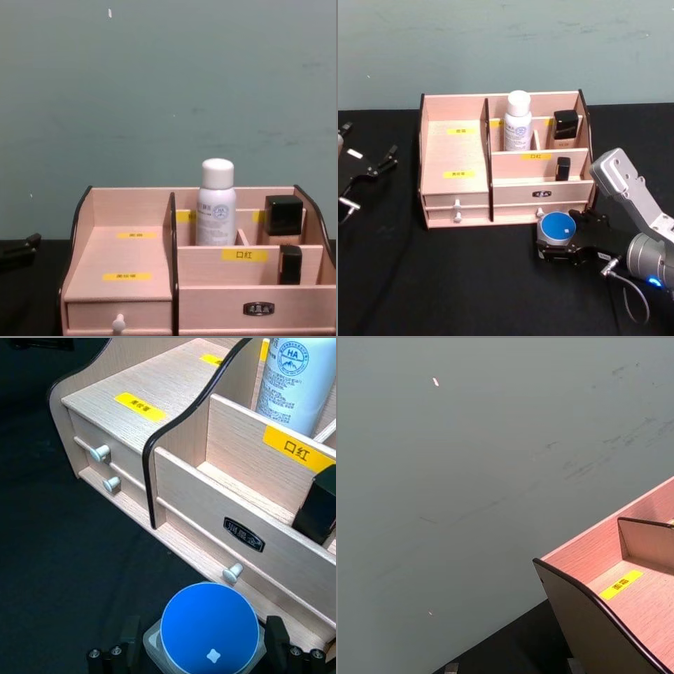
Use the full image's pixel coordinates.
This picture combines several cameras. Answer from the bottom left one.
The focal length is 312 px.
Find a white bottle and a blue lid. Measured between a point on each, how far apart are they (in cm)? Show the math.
White bottle: pixel (297, 381), depth: about 18.3 cm
Blue lid: pixel (209, 631), depth: about 16.7 cm
Offset across the image: about 15.2 cm
Depth offset = 18.3 - 16.7 = 1.6 cm
Straight-line distance = sqrt(offset across the image^2 + depth offset^2) = sqrt(15.2^2 + 1.6^2) = 15.3 cm
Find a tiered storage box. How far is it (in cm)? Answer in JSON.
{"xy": [199, 508], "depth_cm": 20.8}
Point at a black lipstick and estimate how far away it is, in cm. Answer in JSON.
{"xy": [326, 503], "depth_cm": 14.6}
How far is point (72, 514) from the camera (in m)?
0.28
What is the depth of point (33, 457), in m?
0.33
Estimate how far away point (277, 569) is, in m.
0.19
